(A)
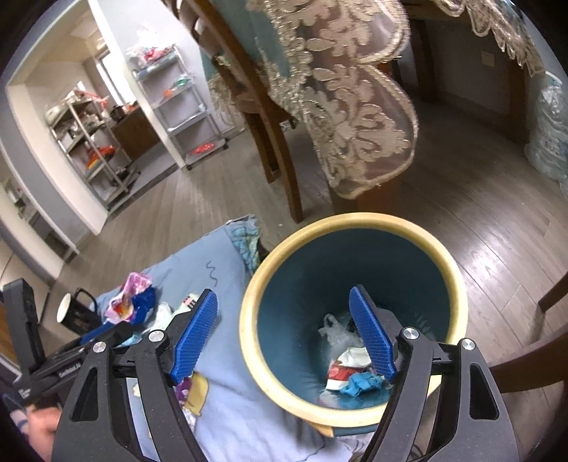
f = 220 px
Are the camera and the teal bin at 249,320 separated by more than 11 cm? yep
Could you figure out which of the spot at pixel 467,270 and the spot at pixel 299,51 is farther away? the spot at pixel 467,270
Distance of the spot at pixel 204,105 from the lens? 119.5 cm
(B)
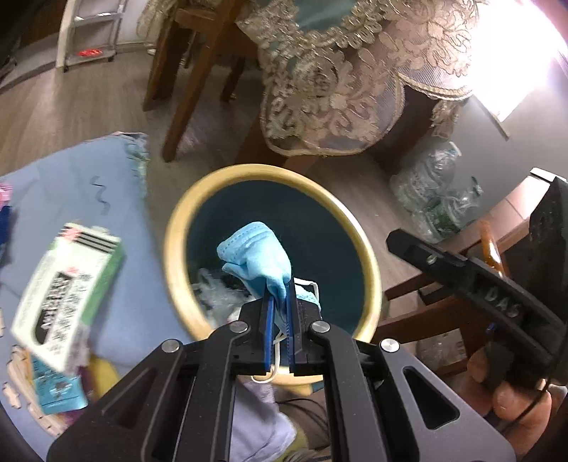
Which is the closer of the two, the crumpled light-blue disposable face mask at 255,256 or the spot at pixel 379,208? the crumpled light-blue disposable face mask at 255,256
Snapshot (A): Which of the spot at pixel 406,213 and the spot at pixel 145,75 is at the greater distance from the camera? the spot at pixel 145,75
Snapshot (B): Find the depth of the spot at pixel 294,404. 35.8 cm
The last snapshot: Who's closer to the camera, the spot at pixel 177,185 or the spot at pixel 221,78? the spot at pixel 177,185
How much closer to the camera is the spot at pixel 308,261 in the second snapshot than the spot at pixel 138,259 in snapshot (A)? 55.5 cm
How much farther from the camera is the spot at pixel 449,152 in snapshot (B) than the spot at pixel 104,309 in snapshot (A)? 48.3 cm
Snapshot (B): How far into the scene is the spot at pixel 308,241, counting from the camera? 35.3 cm
